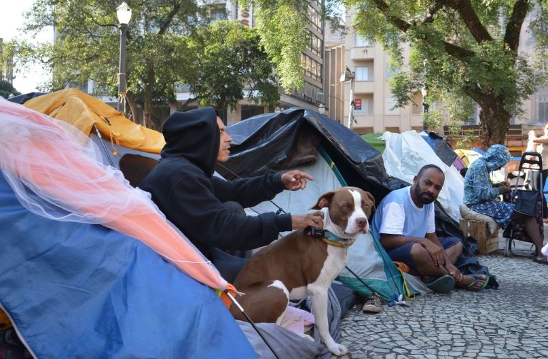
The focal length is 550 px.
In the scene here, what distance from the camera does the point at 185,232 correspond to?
9.69 feet

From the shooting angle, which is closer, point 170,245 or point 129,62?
point 170,245

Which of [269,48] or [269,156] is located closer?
[269,156]

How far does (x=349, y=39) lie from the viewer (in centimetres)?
4519

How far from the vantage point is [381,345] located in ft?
12.4

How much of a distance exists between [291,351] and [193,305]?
89 centimetres

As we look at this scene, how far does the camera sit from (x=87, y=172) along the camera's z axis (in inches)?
102

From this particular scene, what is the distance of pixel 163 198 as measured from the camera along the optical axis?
9.58 feet

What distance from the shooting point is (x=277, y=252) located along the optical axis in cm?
341

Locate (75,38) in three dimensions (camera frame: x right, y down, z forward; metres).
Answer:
(-7.25, -5.15, 20.19)

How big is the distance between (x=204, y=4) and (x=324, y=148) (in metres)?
18.9

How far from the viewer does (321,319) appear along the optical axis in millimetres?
3404

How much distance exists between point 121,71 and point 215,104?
17.1m

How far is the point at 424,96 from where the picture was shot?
15.9m

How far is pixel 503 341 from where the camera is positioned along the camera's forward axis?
3838mm

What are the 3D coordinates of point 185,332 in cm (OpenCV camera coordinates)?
(-37, 64, 231)

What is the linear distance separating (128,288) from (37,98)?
15.5 feet

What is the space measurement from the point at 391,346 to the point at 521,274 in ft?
11.6

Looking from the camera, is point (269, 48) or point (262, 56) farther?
point (262, 56)

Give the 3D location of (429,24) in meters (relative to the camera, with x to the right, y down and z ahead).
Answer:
(3.75, -3.74, 13.30)

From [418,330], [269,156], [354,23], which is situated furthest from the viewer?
[354,23]

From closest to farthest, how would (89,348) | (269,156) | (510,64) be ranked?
(89,348), (269,156), (510,64)

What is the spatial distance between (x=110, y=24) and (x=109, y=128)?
1541 cm
